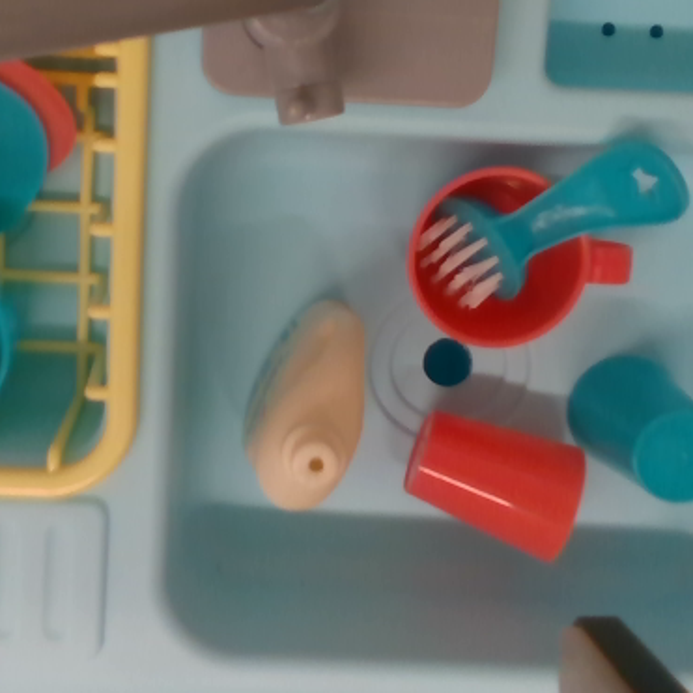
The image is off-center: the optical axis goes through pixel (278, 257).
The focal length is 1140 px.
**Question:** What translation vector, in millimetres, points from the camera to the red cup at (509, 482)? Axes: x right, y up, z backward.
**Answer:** 77, -76, -385

